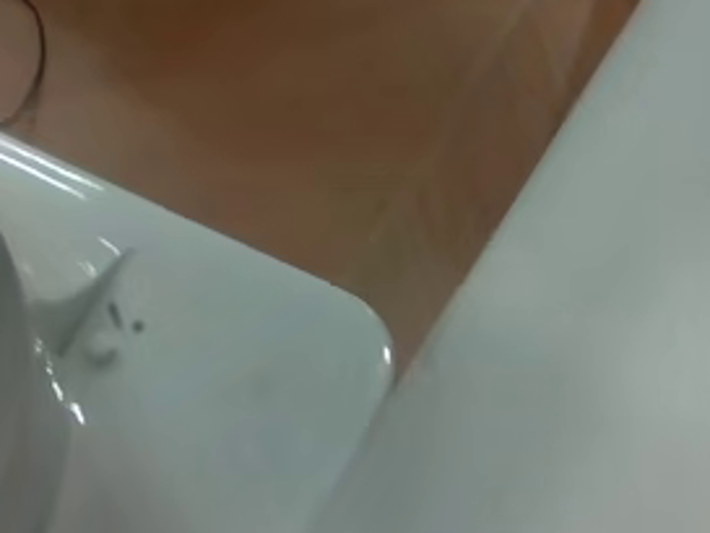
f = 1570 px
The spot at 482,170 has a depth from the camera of 4 ft.
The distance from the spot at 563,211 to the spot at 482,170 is 3 ft.
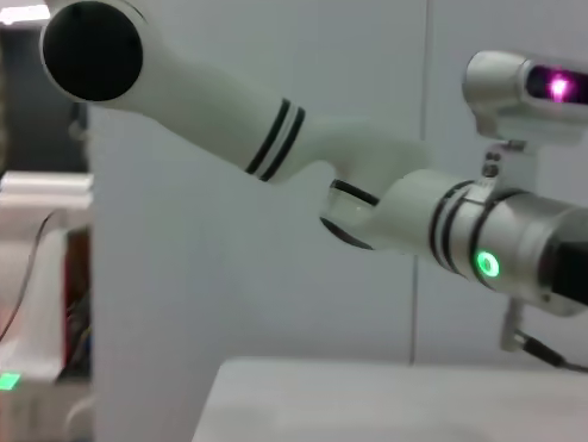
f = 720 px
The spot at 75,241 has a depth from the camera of 7 ft.
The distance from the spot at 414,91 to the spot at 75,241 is 5 ft.
